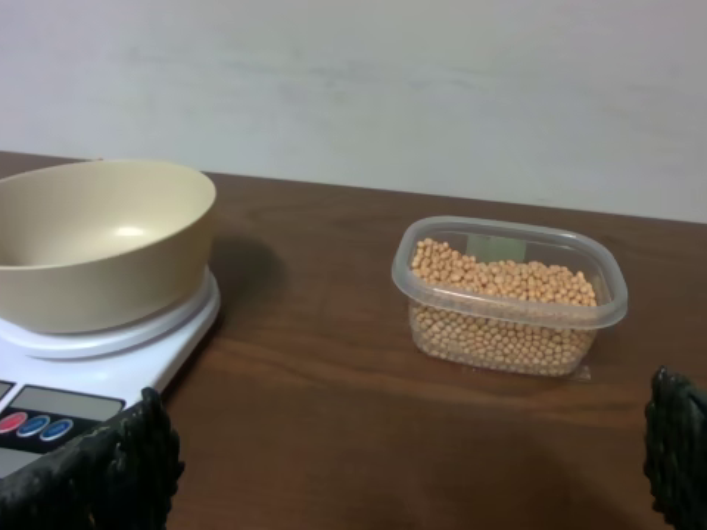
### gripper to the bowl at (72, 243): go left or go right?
left

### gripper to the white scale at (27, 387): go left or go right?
left

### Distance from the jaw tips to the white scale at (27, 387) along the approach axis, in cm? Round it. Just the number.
15

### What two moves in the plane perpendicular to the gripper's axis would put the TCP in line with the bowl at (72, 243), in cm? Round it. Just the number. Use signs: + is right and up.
(-26, -7)

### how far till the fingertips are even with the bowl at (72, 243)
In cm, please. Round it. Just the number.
28

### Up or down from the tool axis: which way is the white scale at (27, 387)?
down

